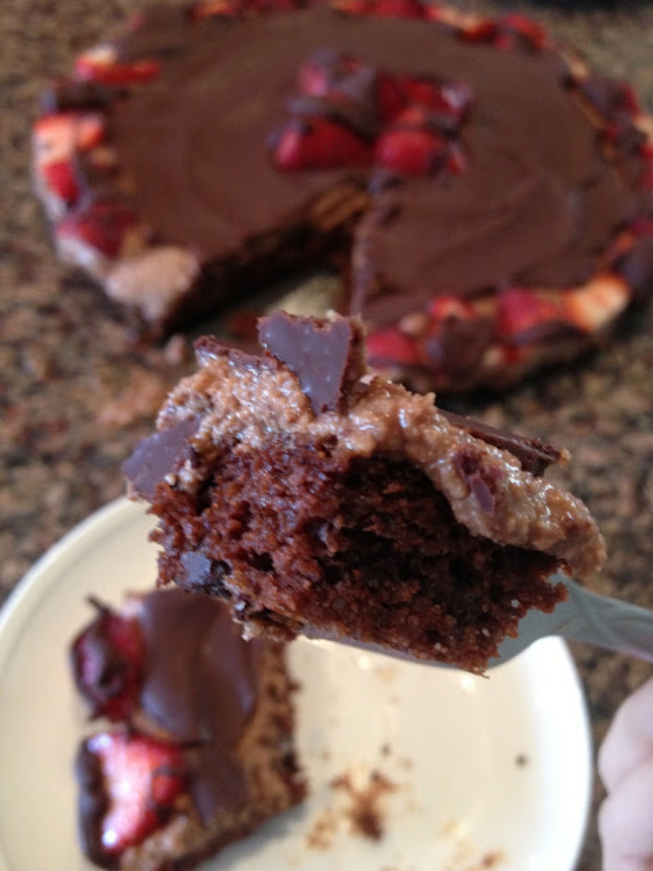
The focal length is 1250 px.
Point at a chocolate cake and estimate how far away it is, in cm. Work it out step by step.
Pixel: (353, 501)
Edges: (157, 432), (585, 574)
Size in pixels = √((585 − 157)² + (574 − 432)²) = 451 px
True size ≈ 4.6 cm
Depth = focal length × true size / size in pixels = 1250 × 4.6 / 451 = 12.7 cm
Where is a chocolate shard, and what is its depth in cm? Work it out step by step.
Pixel: (510, 442)
Edges: (440, 411), (559, 462)
Size in pixels = √((559 − 440)² + (462 − 411)²) = 129 px
True size ≈ 1.3 cm
Depth = focal length × true size / size in pixels = 1250 × 1.3 / 129 = 12.6 cm
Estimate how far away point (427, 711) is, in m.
0.165
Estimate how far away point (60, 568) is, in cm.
16.9
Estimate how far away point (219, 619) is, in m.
0.164
